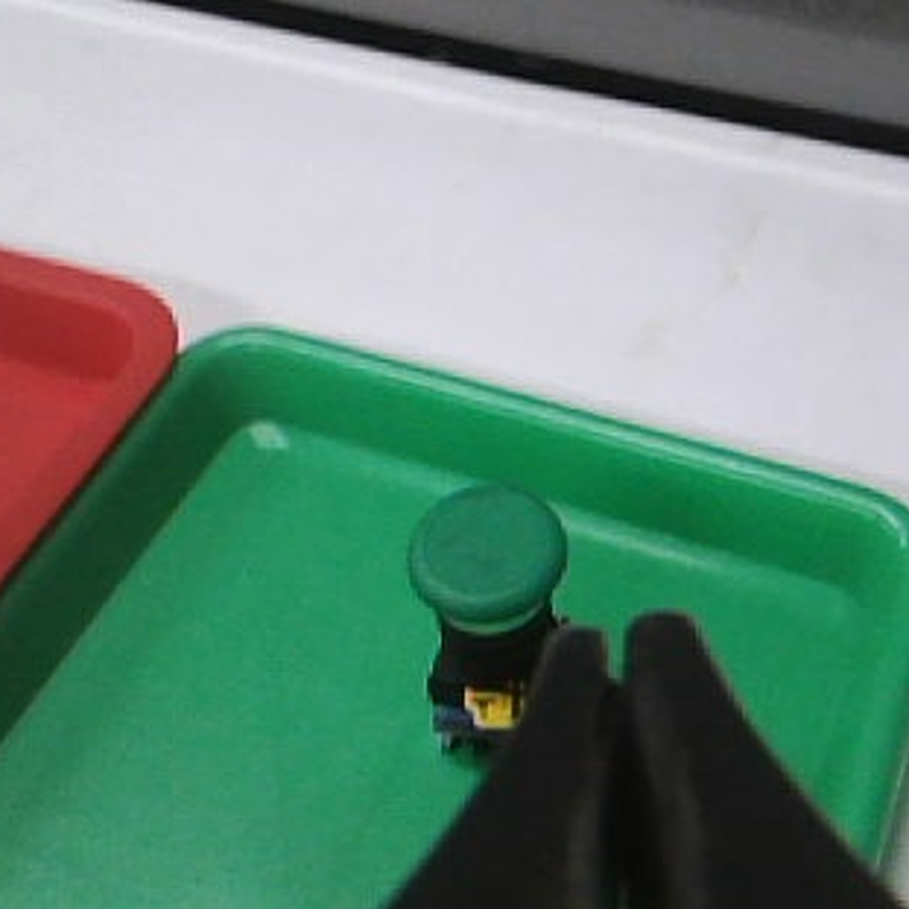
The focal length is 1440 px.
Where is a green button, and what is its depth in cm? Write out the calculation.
Position in the image: (489, 548)
Edge pixels: (434, 610), (542, 502)
Size in pixels = sqrt((542 - 434)**2 + (610 - 502)**2) = 153 px
Actual size ~ 3.6 cm
Depth = focal length * actual size / size in pixels = 1440 * 3.6 / 153 = 33.9 cm
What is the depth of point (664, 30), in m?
0.57
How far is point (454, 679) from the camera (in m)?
0.36
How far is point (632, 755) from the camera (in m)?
0.09
